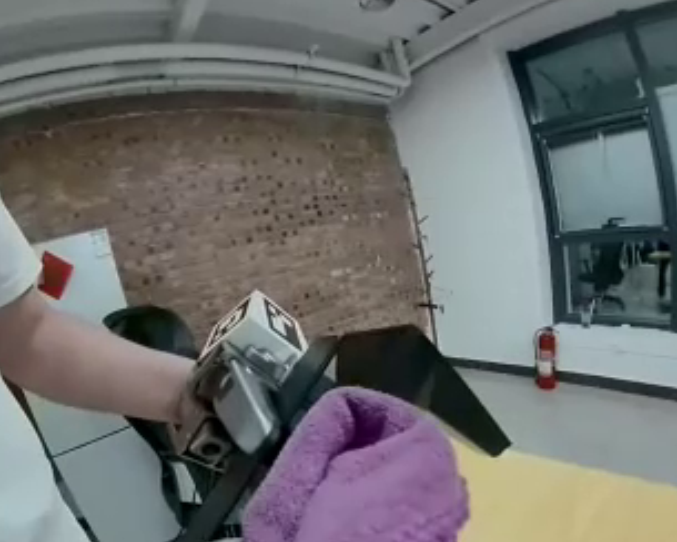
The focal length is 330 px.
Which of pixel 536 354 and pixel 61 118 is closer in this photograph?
pixel 61 118

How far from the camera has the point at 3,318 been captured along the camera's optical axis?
0.793 feet

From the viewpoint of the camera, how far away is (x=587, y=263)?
219.3cm

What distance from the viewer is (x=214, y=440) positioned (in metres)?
0.24

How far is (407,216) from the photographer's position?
2.96 m

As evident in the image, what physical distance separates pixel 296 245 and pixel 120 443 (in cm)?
159.5

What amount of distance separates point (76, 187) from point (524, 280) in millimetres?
2816

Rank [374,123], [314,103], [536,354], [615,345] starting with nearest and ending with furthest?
[615,345]
[536,354]
[314,103]
[374,123]

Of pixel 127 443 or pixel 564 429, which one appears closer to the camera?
pixel 127 443

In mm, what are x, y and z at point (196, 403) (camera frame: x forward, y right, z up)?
(261, -124, -110)

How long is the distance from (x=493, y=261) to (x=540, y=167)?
75.1 centimetres

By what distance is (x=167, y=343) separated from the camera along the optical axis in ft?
2.57

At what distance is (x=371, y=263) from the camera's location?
2.66 meters

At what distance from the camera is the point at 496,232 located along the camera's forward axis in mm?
2454

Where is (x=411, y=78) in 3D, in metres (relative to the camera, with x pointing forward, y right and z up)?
(2.771, 0.594, 1.579)

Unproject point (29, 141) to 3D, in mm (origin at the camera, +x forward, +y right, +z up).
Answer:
(1434, -1560, 816)

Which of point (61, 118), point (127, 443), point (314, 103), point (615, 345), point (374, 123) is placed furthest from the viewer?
point (374, 123)

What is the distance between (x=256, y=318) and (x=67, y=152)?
78.42 inches

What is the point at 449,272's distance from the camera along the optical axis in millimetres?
2771

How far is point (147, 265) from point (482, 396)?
226.6 centimetres

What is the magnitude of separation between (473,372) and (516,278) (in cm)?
81.1

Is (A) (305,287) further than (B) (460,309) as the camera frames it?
No

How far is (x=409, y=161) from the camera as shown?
2.92 m
